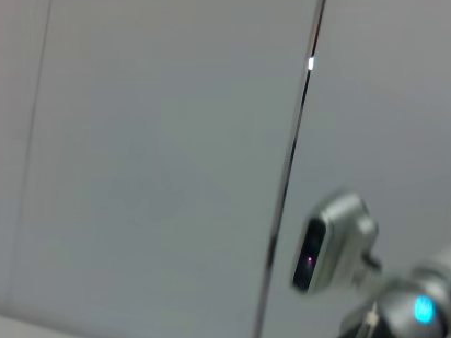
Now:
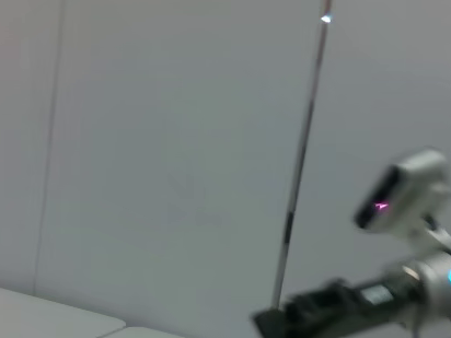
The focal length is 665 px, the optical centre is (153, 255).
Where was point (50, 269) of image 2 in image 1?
[25, 289]
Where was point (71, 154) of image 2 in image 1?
[50, 171]
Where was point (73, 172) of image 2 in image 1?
[52, 189]
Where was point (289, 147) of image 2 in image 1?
[274, 167]
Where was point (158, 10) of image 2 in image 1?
[142, 26]
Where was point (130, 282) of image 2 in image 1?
[108, 304]
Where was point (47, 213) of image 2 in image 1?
[24, 231]
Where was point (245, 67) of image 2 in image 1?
[230, 86]
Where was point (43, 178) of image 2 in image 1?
[20, 195]
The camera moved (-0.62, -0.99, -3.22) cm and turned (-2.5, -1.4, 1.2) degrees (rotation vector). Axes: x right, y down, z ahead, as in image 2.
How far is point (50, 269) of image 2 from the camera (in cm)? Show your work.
Same point in image 1: (25, 289)
Lens distortion: small
Without the rotation = (25, 289) rotated by (2.5, 1.4, -1.2) degrees = (42, 262)
Shift in x = 42 - 50 = -8 px, too small to triangulate
Estimated depth ≈ 101.8 cm
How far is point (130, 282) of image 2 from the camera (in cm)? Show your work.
Same point in image 1: (108, 304)
Lens distortion: small
Without the rotation = (108, 304) rotated by (2.5, 1.4, -1.2) degrees = (125, 276)
Shift in y = 276 - 282 = -6 px, too small to triangulate
Estimated depth ≈ 96.8 cm
